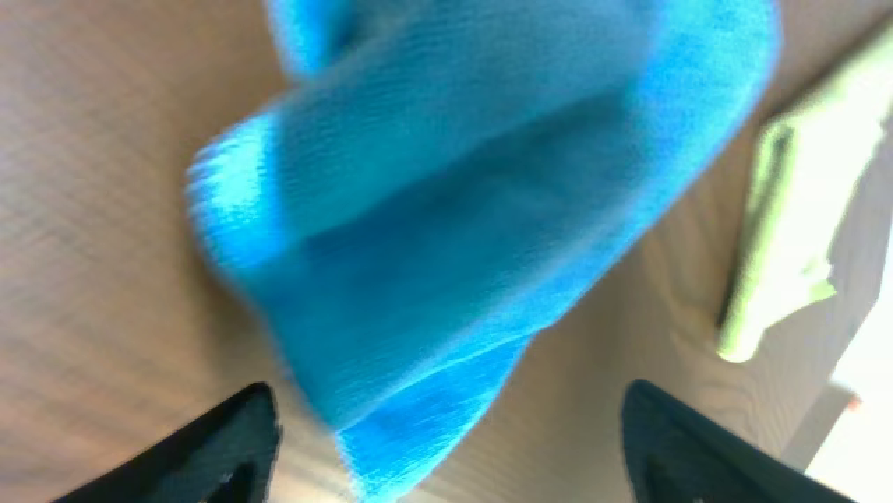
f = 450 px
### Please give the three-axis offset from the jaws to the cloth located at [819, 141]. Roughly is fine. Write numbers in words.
Right nine inches, then up one inch, then forward eight inches

